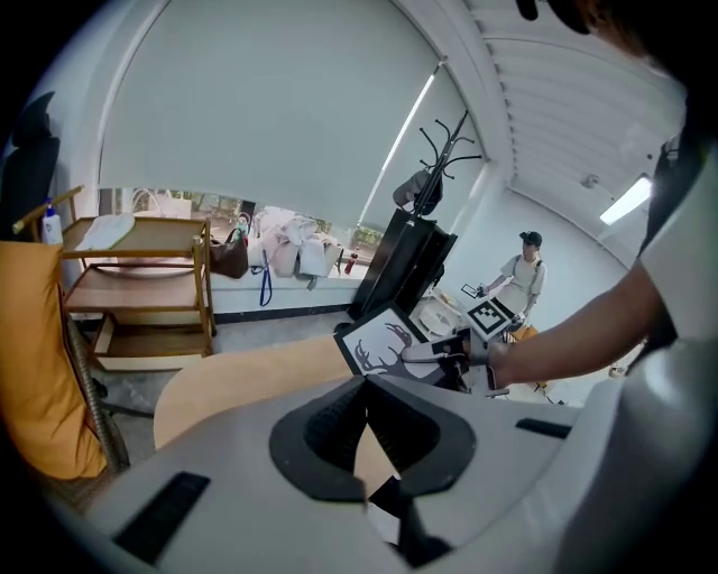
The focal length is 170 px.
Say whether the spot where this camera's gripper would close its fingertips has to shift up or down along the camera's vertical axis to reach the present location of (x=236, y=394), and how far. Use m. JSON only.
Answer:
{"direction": "down", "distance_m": 0.209}

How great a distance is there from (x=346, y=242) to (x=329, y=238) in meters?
0.522

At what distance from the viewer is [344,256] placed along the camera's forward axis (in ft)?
5.119

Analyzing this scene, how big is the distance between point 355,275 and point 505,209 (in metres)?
3.306

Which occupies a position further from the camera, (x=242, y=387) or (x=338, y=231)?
(x=338, y=231)

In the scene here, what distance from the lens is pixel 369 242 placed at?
1.799 metres

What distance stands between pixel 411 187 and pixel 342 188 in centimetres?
48.2

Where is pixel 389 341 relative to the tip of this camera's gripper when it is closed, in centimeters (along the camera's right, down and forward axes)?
(4.5, 4.4, 19.6)

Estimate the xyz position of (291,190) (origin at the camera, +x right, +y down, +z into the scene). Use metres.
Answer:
(-0.427, -0.605, 0.897)

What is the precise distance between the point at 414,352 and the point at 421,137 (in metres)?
1.726

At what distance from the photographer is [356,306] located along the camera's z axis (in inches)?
60.15

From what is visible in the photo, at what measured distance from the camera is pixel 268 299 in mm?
1014

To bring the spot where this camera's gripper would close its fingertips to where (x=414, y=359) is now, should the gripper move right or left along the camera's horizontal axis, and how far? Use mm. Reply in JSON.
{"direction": "right", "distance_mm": 82}

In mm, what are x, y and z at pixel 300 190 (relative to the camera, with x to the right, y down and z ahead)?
(-382, -619, 928)

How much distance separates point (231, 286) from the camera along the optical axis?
32.25 inches

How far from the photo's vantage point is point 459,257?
2765 millimetres

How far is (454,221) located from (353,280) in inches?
79.90

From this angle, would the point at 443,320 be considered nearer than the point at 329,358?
No

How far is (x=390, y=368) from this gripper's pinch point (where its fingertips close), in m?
0.192

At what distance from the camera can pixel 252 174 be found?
28.17 inches

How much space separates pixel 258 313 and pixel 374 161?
1365mm

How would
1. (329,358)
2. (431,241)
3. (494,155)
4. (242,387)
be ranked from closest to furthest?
(242,387) → (329,358) → (431,241) → (494,155)

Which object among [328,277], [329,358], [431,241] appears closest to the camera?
[329,358]

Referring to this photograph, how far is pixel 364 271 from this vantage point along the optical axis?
1640 mm

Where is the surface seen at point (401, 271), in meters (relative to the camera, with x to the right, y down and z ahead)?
(0.284, -0.128, 1.200)

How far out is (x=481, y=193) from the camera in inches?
81.24

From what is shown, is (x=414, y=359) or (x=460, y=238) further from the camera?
(x=460, y=238)
